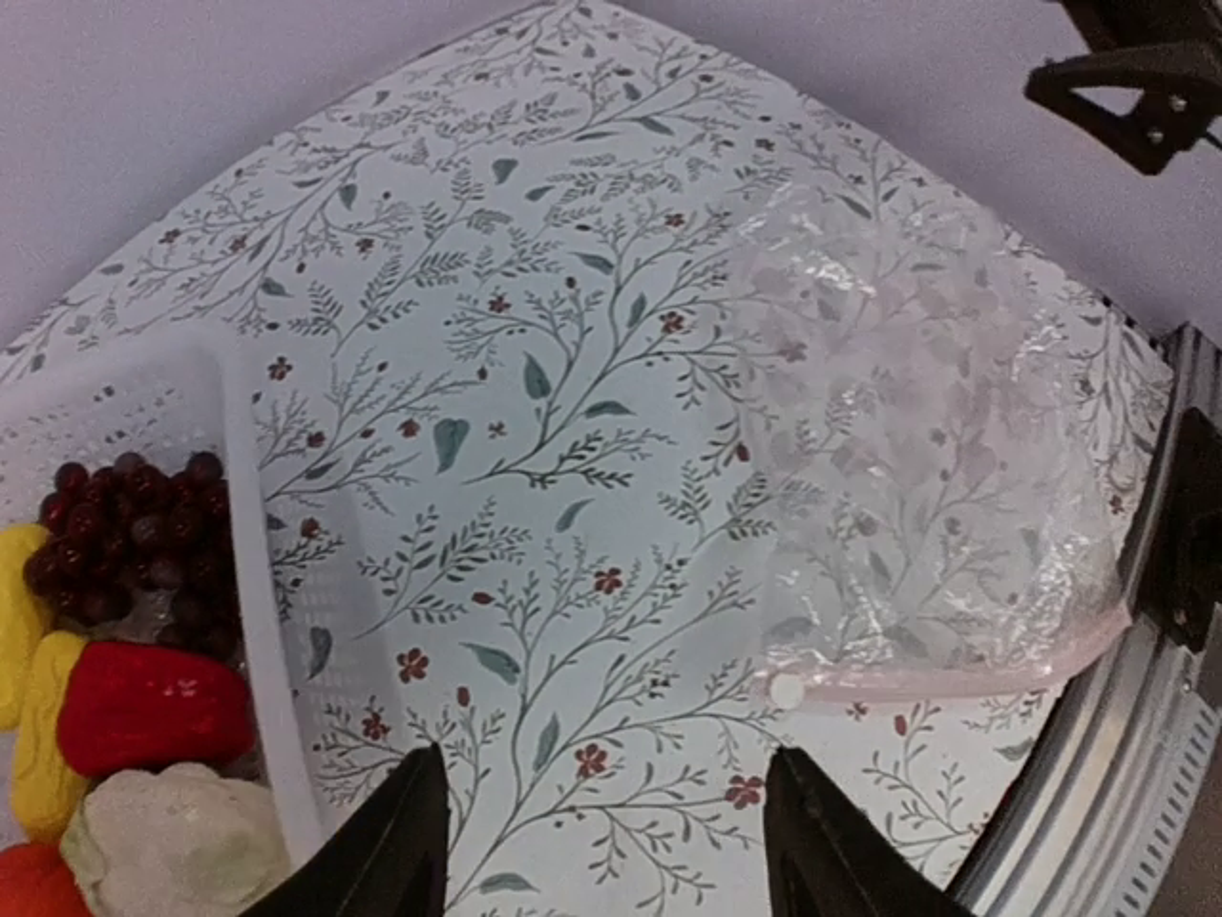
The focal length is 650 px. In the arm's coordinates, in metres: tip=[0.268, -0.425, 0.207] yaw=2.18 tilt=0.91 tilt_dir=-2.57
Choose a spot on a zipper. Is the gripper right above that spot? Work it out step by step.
Zipper: at (946, 684)
Where the gripper would land: (589, 761)
Gap right in the picture ≈ 0.186 m
Gap up in the picture ≈ 0.027 m
Picture right, in the arm's axes = (cos(yaw), sin(yaw)) = (cos(2.18), sin(2.18)) = (-0.572, 0.820)
Picture up, in the arm's axes = (-sin(yaw), cos(yaw)) = (-0.820, -0.572)
Move = gap right · picture right + gap up · picture up = 0.186 · (-0.572, 0.820) + 0.027 · (-0.820, -0.572) = (-0.129, 0.137) m
Goal = tip + move = (0.268, -0.425) + (-0.129, 0.137) = (0.139, -0.288) m
Length of the move = √((-0.129)² + 0.137²) = 0.188 m
Lined up (within 0.02 m)? 0.188 ≥ 0.02, so no
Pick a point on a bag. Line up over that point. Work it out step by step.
Bag: at (919, 459)
Where the gripper would land: (589, 761)
Gap right in the picture ≈ 0.192 m
Gap up in the picture ≈ 0.158 m
Picture right, in the arm's axes = (cos(yaw), sin(yaw)) = (cos(2.18), sin(2.18)) = (-0.572, 0.820)
Picture up, in the arm's axes = (-sin(yaw), cos(yaw)) = (-0.820, -0.572)
Move = gap right · picture right + gap up · picture up = 0.192 · (-0.572, 0.820) + 0.158 · (-0.820, -0.572) = (-0.239, 0.067) m
Goal = tip + move = (0.268, -0.425) + (-0.239, 0.067) = (0.029, -0.358) m
Length of the move = √((-0.239)² + 0.067²) = 0.248 m
Lined up before moving (within 0.02 m)? 0.248 ≥ 0.02, so no
